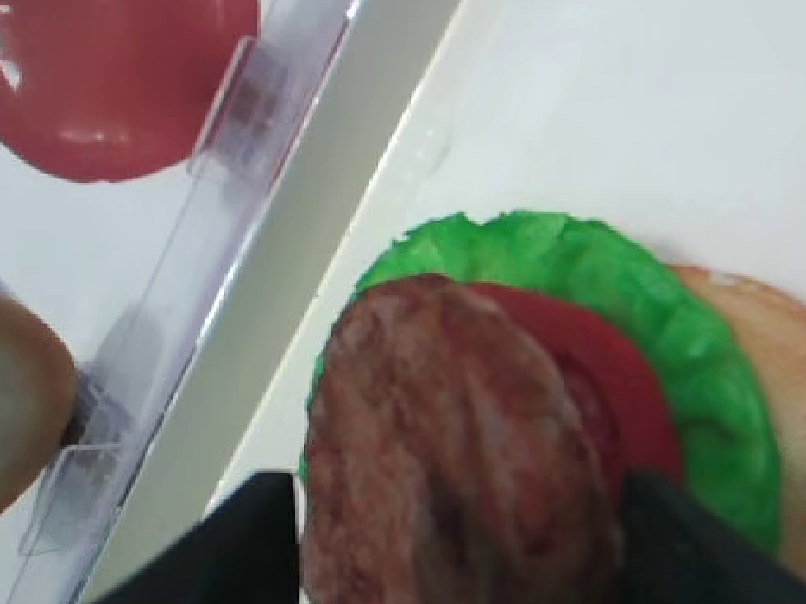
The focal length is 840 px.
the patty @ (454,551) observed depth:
11 centimeters
